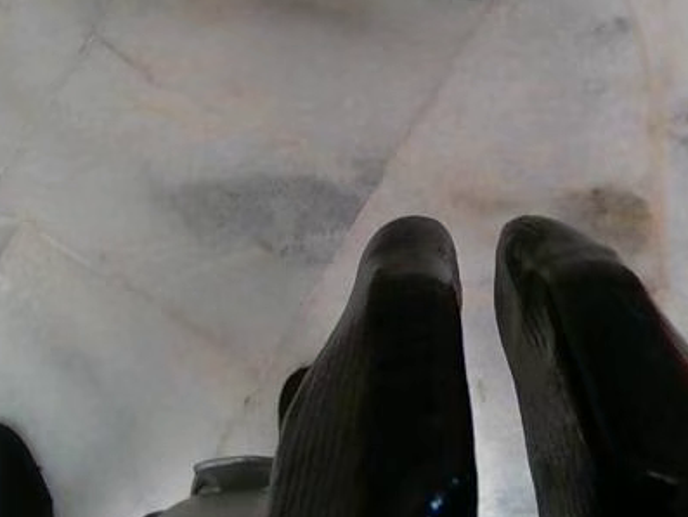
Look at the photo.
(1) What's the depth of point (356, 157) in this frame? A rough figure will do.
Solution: About 679mm.
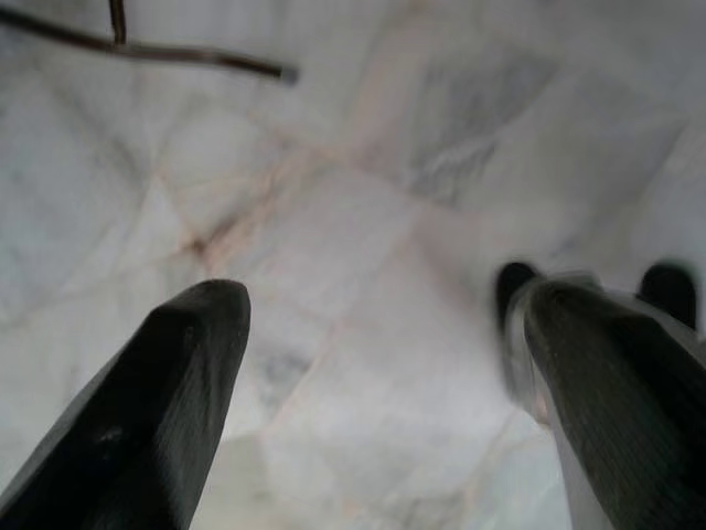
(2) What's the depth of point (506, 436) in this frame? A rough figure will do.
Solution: About 655mm.
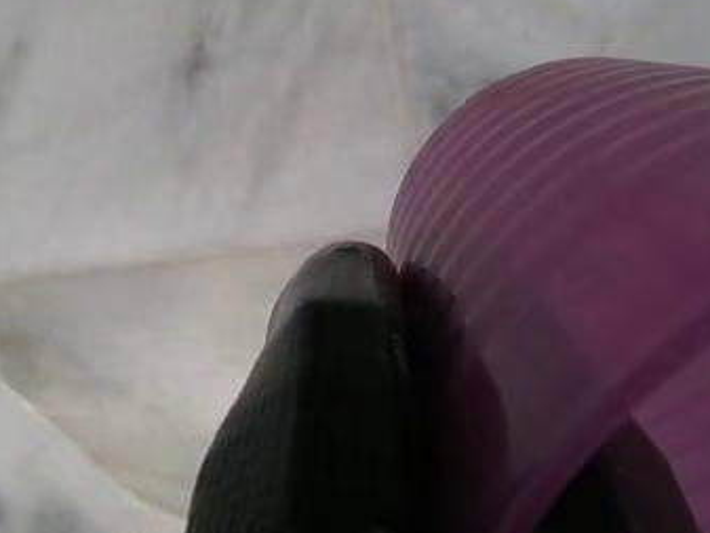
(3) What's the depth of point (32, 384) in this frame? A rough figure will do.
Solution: About 765mm.
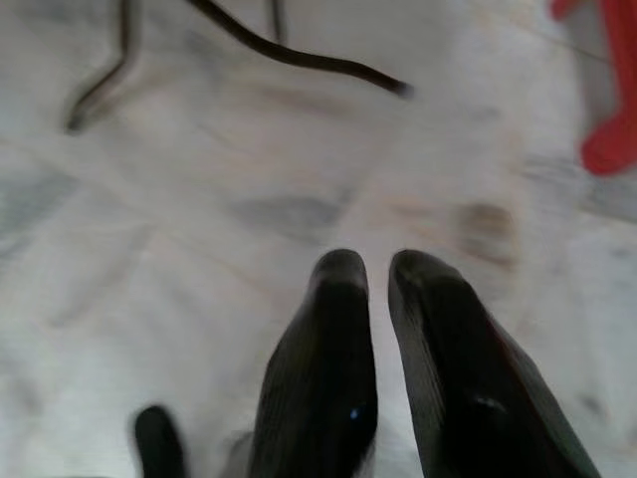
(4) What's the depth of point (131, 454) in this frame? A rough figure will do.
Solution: About 624mm.
